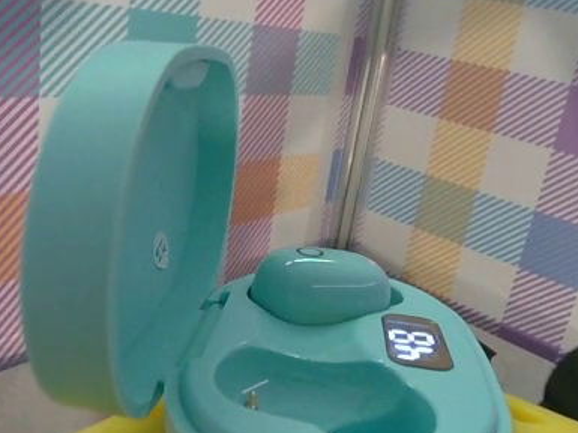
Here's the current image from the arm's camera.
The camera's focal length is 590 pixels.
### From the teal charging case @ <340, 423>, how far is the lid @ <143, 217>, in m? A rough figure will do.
0.04 meters.

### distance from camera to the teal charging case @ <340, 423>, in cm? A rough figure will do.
7 centimeters.

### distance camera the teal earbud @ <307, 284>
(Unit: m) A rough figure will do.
0.08 meters.

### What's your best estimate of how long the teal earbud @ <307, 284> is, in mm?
20 millimeters.

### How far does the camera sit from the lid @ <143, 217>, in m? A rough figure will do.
0.08 meters.

